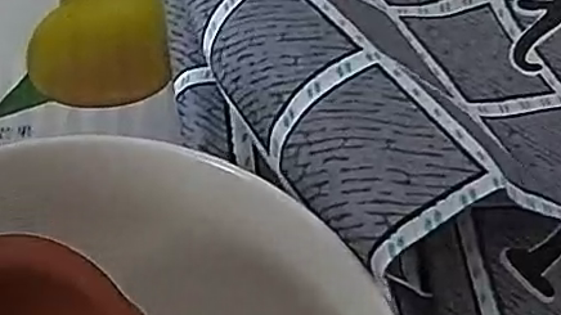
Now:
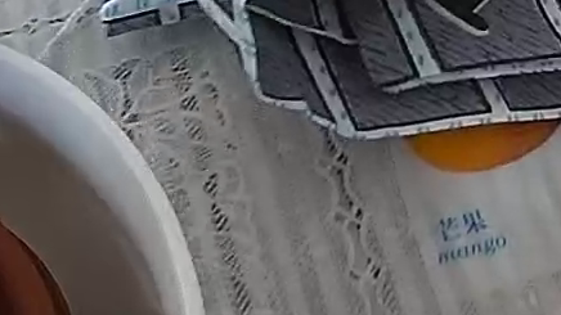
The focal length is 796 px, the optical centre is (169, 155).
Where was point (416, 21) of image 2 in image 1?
[490, 281]
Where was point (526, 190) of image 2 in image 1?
out of view
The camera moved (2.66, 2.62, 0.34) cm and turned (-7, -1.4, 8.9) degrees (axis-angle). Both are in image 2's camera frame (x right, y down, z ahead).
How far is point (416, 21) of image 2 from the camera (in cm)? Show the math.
Same point in image 1: (490, 281)
Lens distortion: too large to triangulate
Depth ≈ 17.3 cm
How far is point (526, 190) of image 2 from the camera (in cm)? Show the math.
Same point in image 1: out of view, so can't triangulate
Depth ≈ 17.2 cm
